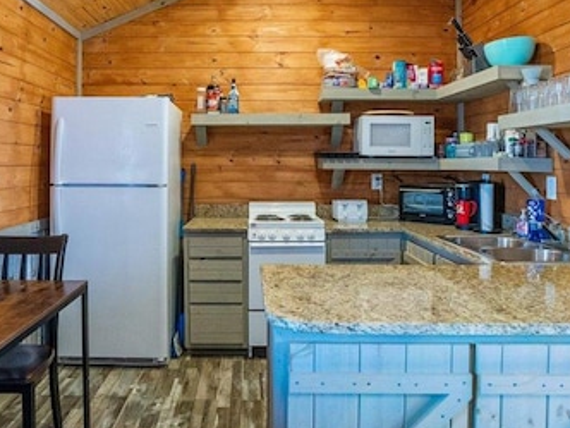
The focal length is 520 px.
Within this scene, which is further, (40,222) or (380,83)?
(380,83)

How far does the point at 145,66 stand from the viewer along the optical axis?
3828 millimetres

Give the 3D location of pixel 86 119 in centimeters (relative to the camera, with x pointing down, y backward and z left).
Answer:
(-58, -305, 122)

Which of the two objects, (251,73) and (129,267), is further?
(251,73)

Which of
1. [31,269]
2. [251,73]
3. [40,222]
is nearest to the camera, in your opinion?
[31,269]

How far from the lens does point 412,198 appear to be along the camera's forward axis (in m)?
3.88

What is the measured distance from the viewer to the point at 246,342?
3.55 m

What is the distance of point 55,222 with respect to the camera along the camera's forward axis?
310cm

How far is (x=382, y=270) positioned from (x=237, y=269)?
1.62m

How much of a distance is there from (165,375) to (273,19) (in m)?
2.62

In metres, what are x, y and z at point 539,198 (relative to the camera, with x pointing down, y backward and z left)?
(-0.10, -2.93, -1.34)

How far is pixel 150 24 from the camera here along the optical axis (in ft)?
12.4

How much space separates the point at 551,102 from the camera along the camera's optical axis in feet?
7.76

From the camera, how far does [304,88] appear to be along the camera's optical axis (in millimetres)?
3947

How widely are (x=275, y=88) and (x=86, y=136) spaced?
1516 millimetres

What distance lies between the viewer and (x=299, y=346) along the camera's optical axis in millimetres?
1452

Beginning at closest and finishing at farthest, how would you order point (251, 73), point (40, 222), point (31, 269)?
point (31, 269)
point (40, 222)
point (251, 73)

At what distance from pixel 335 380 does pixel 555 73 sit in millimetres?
2111

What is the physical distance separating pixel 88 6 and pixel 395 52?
228 centimetres

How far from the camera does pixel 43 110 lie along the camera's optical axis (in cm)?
322

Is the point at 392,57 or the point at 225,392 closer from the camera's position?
the point at 225,392

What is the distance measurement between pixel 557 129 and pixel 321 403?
76.6 inches

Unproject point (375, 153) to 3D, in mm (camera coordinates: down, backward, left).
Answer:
(-427, -3670, -613)
